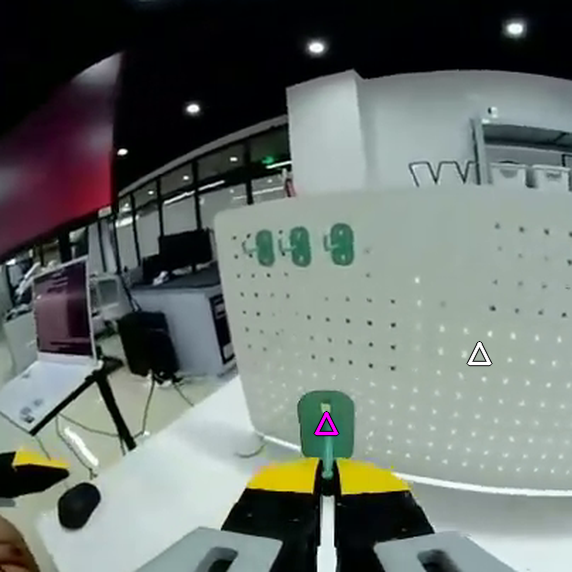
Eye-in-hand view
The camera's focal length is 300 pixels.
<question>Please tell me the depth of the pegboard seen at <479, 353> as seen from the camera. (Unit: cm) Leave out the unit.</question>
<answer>27.7</answer>
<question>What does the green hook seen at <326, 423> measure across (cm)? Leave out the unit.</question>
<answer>2.5</answer>
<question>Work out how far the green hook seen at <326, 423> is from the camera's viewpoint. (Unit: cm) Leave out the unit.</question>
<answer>12.6</answer>
